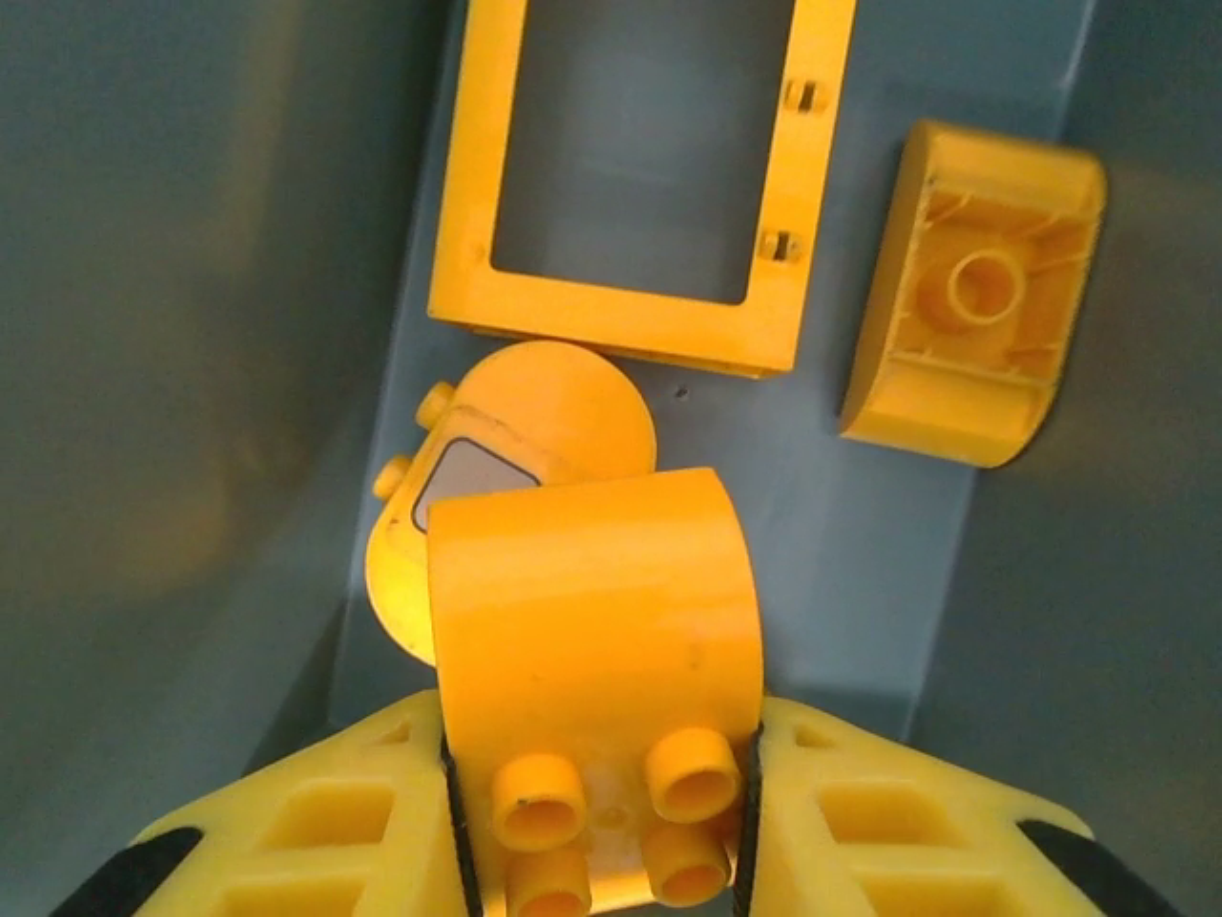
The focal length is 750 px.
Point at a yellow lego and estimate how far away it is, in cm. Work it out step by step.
Location: (995, 218)
Opposite edges: (937, 456), (1013, 140)
Apparent size = sqrt((1013 - 937)**2 + (456 - 140)**2) = 325 px
Real size ~ 5.8 cm
Depth = focal length * real size / apparent size = 750 * 5.8 / 325 = 13.4 cm
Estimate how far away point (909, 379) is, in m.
0.138
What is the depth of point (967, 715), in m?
0.143
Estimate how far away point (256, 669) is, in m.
0.134
